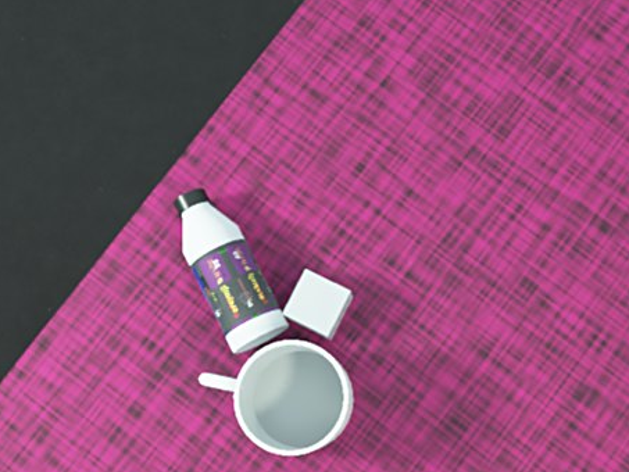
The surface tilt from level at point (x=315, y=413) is 0 degrees.
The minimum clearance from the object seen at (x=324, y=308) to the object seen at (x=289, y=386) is 0.5 inches.
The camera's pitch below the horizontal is 79 degrees.
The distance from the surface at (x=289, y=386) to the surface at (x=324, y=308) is 3.2 inches.
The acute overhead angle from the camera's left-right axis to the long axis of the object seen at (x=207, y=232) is 63 degrees.
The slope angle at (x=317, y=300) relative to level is 0 degrees.
